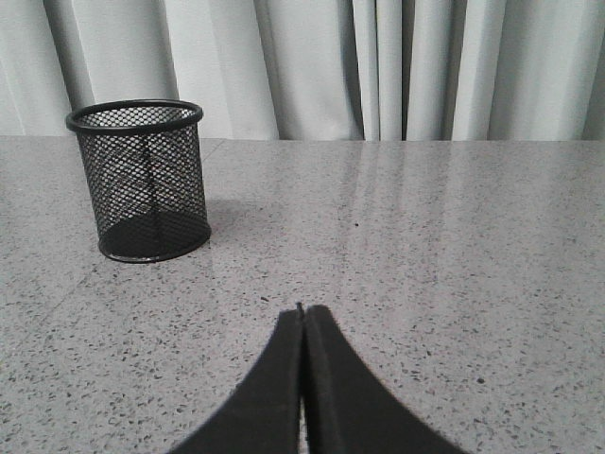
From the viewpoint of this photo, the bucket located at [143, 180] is 11.9in away.
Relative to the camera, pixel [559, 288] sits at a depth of 11.1in.
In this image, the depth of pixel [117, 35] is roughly 22.7in.
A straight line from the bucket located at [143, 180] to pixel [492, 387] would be 9.2in long.
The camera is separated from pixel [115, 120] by 13.8in.
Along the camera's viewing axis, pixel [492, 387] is 8.4in out.
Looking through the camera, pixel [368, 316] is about 10.3in away.
